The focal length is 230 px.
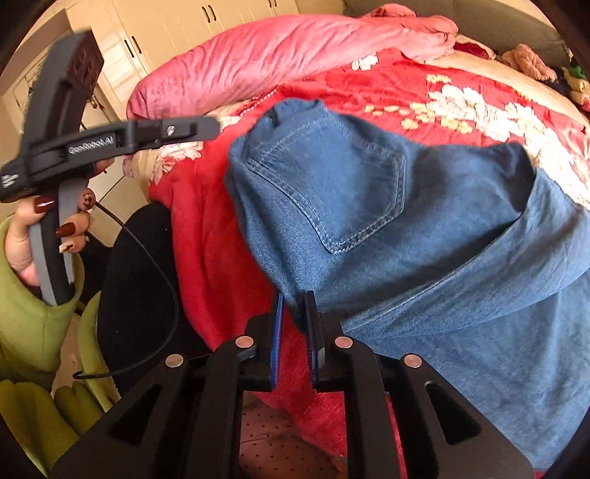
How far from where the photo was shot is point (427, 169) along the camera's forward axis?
0.142 m

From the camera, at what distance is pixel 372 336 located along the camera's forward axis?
4.50 inches

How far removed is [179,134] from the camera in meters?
0.119

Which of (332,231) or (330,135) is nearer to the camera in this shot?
(332,231)

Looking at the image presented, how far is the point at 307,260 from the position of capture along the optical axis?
13.8 centimetres

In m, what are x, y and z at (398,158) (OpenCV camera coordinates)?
(0.084, -0.066, 0.158)

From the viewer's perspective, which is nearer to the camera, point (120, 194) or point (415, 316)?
point (415, 316)

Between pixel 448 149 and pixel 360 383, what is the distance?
192 millimetres

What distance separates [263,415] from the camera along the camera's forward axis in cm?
28.8

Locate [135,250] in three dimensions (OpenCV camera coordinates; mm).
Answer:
(-192, 10, 229)

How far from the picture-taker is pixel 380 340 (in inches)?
4.45

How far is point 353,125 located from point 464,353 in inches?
7.99

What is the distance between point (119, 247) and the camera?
238 mm

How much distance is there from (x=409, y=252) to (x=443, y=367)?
0.072m

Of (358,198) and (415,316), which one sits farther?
(358,198)

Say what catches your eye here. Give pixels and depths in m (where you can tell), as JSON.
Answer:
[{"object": "red flowered blanket", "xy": [207, 240], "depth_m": 0.212}, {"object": "black cable", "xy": [176, 301]}, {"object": "green sleeve", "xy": [33, 320]}]

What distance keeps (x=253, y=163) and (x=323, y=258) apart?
8.5 centimetres

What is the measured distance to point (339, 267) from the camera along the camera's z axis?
0.454 feet
